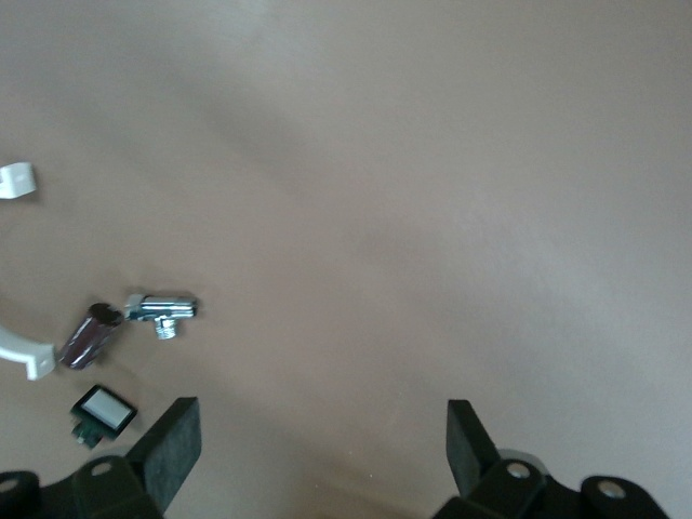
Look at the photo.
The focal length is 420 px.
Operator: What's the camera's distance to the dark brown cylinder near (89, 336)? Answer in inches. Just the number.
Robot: 14.7
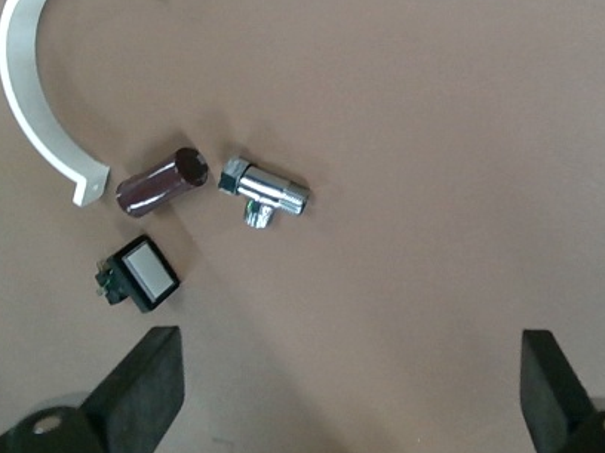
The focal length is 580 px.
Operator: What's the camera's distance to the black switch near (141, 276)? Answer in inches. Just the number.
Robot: 16.6
